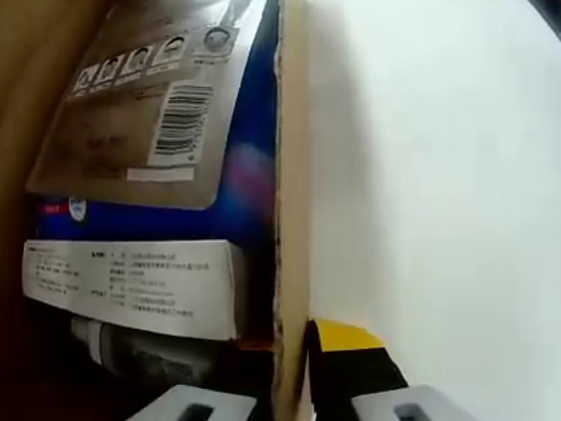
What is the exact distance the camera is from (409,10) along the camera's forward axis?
166mm

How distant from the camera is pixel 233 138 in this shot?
0.085 metres

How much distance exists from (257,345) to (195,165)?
0.194 feet

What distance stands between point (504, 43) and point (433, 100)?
0.111 m

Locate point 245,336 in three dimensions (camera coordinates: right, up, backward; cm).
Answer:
(-1.1, -3.8, -8.0)

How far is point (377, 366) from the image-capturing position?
2.71 inches

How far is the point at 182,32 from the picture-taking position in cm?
10.3

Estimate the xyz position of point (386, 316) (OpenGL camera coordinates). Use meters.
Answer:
(0.051, -0.052, -0.124)

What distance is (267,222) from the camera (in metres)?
0.084

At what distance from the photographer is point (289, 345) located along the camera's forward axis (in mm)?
75

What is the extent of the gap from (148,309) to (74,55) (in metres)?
0.161

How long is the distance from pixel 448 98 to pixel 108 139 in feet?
0.607

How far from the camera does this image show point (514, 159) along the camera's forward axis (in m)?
0.126

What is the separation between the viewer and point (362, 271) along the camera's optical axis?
5.18 inches

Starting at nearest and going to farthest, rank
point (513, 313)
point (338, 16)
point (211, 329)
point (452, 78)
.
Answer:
point (211, 329), point (513, 313), point (452, 78), point (338, 16)

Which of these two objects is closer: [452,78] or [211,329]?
[211,329]

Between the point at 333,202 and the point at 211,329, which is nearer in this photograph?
the point at 211,329

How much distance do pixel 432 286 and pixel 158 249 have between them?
123mm

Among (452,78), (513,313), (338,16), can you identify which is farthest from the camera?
(338,16)

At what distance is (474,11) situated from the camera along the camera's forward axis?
0.155m

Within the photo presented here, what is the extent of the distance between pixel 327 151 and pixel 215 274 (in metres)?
0.102

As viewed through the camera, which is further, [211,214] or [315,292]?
[315,292]

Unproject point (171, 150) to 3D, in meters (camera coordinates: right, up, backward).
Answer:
(-0.036, 0.019, -0.087)
